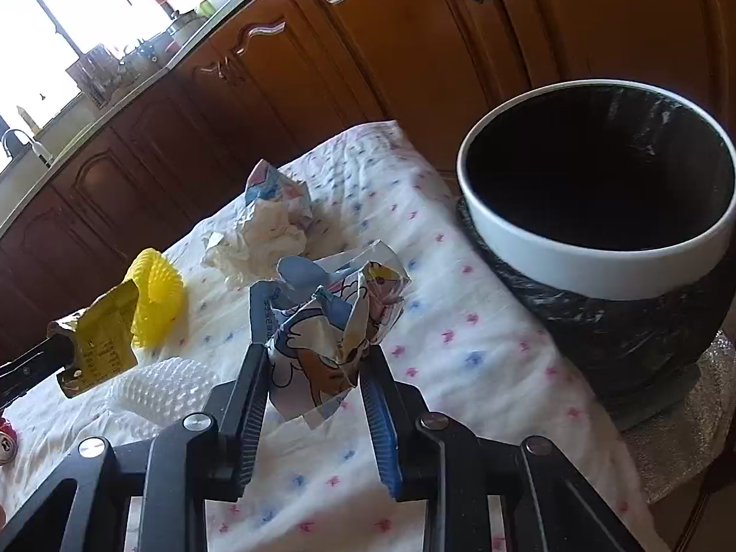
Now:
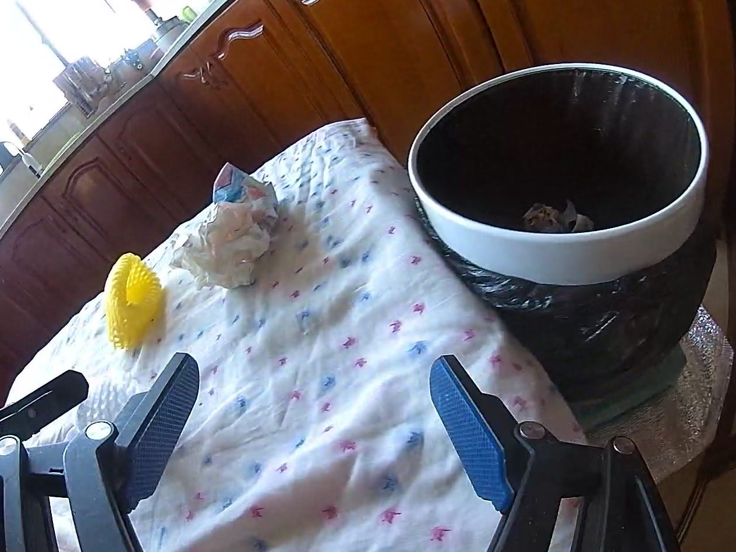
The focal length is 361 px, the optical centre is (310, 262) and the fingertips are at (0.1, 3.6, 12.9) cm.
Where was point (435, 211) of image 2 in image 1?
[490, 222]
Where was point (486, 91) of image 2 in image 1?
[526, 101]
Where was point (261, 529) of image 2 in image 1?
[309, 544]
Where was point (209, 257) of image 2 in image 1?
[246, 257]
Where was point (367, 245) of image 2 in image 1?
[414, 252]
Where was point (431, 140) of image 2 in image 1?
[477, 147]
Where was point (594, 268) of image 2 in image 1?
[642, 285]
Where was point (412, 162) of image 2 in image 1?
[461, 168]
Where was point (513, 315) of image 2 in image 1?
[561, 327]
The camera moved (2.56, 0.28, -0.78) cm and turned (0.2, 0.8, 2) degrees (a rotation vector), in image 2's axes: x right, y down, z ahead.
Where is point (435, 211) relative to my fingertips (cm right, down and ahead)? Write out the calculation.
Same point in image 1: (490, 222)
Lens distortion: too large to triangulate
Estimated depth ≈ 17.7 cm
Right of the camera ≈ 6.4 cm
Down from the camera ≈ -2.6 cm
Offset = (right, down, depth) − fingertips = (6.4, -2.6, 17.7) − (0.1, 3.6, 12.9) = (6.3, -6.2, 4.8) cm
If I closed now, would that point be between the fingertips? no
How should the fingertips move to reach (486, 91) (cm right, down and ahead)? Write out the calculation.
Same point in image 1: (526, 101)
Lens distortion: too large to triangulate
Estimated depth ≈ 24.3 cm
Right of the camera ≈ 14.3 cm
Down from the camera ≈ -13.9 cm
Offset = (right, down, depth) − fingertips = (14.3, -13.9, 24.3) − (0.1, 3.6, 12.9) = (14.2, -17.5, 11.4) cm
If I closed now, would that point be between the fingertips? no
